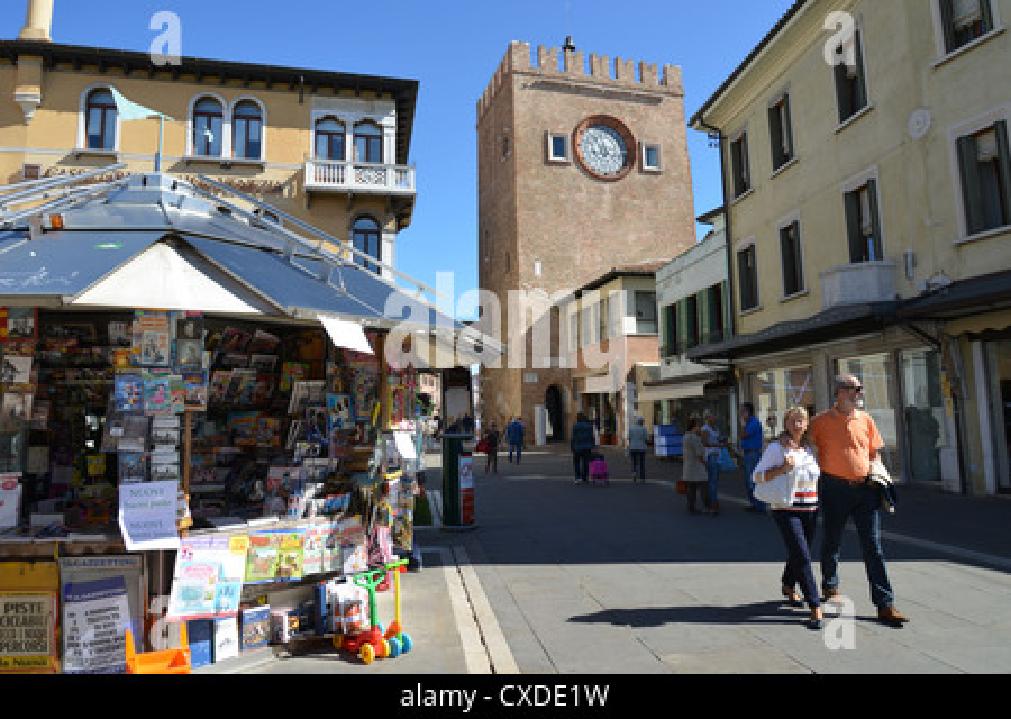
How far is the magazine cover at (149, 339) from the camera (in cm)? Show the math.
Edges: (152, 310), (152, 368)
Real span ≈ 39.6 cm
Span in pixels = 368 - 310 = 58 px
Focal length ≈ 640 px
Distance = focal length · real span / span in pixels = 640 · 39.6 / 58 = 437.0 cm
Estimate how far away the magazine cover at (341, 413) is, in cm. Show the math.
Edges: (340, 393), (340, 429)
Real span ≈ 33.5 cm
Span in pixels = 429 - 393 = 36 px
Distance = focal length · real span / span in pixels = 640 · 33.5 / 36 = 595.6 cm
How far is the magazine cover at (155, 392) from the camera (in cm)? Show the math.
Edges: (158, 370), (157, 414)
Real span ≈ 30.1 cm
Span in pixels = √((158 - 157)² + (414 - 370)²) = 44 px
Distance = focal length · real span / span in pixels = 640 · 30.1 / 44 = 437.8 cm
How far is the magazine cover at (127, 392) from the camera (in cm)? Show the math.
Edges: (127, 372), (127, 412)
Real span ≈ 27.0 cm
Span in pixels = 412 - 372 = 40 px
Distance = focal length · real span / span in pixels = 640 · 27.0 / 40 = 432.0 cm
